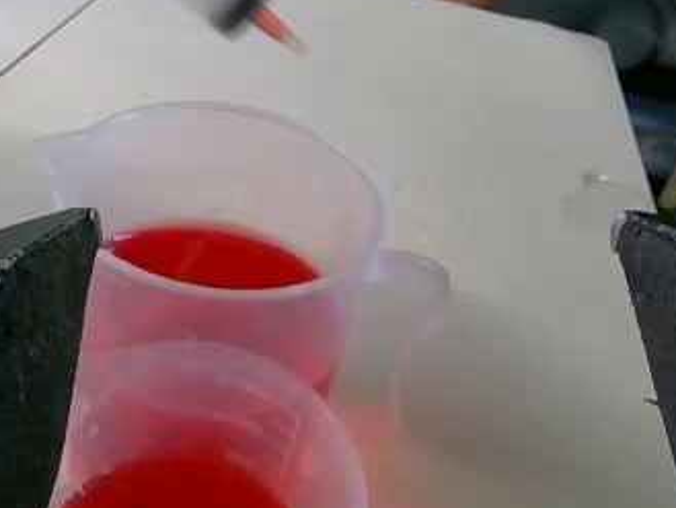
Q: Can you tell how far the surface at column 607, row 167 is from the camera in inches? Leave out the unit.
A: 20.0
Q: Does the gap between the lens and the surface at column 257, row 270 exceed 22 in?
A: no
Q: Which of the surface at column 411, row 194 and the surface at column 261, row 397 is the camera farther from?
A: surface at column 411, row 194
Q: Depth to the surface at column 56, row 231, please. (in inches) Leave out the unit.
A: 3.4
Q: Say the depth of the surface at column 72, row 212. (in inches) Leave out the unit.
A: 3.9
